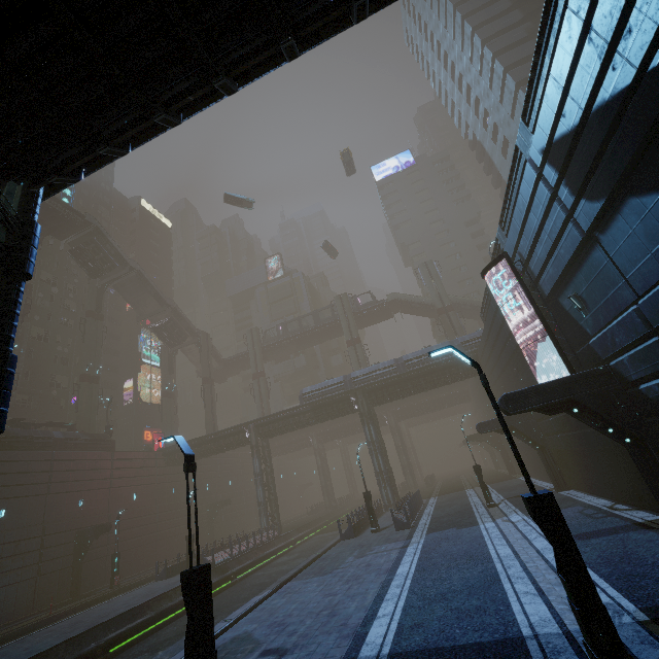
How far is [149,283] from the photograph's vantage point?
154 feet

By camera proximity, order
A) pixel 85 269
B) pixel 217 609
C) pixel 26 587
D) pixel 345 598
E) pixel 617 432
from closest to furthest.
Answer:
pixel 617 432 < pixel 345 598 < pixel 217 609 < pixel 26 587 < pixel 85 269

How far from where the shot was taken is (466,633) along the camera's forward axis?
7121 mm

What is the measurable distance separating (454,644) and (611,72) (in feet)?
40.9

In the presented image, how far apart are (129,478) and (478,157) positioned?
66.0m

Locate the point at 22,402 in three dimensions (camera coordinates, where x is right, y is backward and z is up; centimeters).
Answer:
(-3725, -3994, -880)

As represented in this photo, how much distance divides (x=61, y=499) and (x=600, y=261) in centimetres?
4167

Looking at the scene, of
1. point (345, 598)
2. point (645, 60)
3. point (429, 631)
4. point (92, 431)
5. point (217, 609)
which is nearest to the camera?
point (645, 60)

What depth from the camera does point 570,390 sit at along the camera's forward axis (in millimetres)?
11008

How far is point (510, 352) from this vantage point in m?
21.7

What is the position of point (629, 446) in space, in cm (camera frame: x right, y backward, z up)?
(929, -1020, -362)

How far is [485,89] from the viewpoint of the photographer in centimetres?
4291

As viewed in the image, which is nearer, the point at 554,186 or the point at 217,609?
the point at 554,186

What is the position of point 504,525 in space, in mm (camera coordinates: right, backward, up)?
(8094, -15281, -9097)

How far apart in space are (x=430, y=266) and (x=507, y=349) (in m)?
29.7

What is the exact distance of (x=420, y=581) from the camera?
431 inches

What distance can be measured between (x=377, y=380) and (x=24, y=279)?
102 ft

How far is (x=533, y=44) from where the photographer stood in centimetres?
3691

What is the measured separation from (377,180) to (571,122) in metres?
74.8

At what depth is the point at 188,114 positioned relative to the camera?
7918 millimetres

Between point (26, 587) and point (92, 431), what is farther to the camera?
point (92, 431)

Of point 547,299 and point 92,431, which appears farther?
point 92,431

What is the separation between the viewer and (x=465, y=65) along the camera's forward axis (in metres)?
45.9
